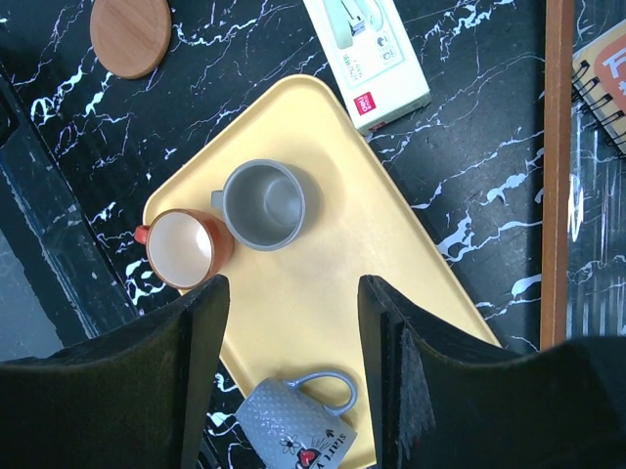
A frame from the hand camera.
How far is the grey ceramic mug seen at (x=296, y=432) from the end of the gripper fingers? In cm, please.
approx. 19.6 centimeters
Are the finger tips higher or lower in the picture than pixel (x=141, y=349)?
higher
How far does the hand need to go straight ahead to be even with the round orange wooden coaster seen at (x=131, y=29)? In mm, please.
approx. 289 millimeters
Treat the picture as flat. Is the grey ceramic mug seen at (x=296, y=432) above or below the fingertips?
below
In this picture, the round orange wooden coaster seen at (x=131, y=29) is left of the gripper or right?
left
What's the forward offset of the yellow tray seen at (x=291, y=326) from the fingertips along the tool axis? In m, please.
approx. 0.075 meters
